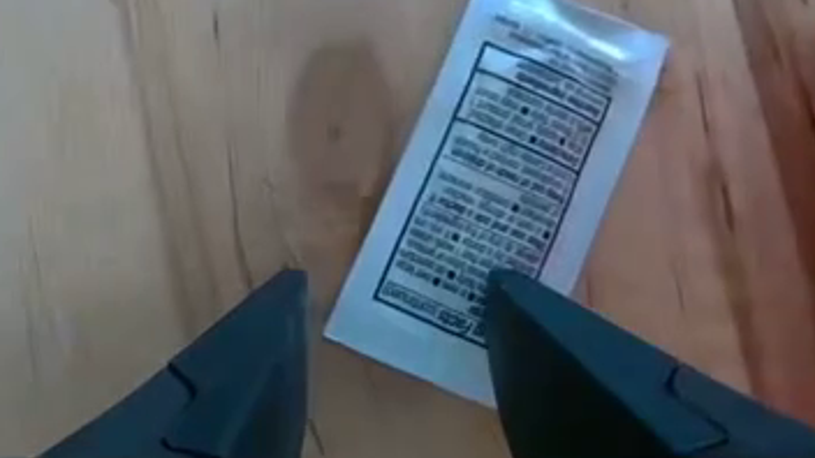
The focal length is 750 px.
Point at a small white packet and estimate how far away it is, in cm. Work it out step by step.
Pixel: (545, 84)
Endpoints: (419, 375), (580, 6)
Size in pixels = sqrt((580 - 419)**2 + (375 - 6)**2) = 403 px
Actual size ~ 6.7 cm
Depth = focal length * actual size / size in pixels = 750 * 6.7 / 403 = 12.5 cm
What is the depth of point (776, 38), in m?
0.126
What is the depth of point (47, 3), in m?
0.127
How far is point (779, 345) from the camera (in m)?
0.121
